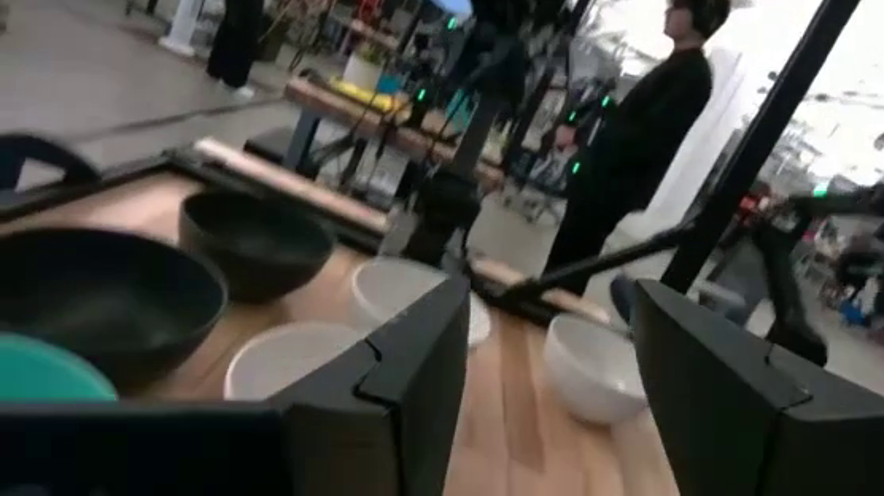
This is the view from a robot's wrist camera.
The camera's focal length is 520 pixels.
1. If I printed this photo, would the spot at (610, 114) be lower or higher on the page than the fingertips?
higher
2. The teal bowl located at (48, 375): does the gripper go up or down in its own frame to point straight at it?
down
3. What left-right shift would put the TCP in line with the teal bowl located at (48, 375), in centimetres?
left: 26.2 centimetres
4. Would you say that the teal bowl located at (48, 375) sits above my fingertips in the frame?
no
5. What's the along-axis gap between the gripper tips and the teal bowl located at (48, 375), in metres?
approximately 0.132 metres
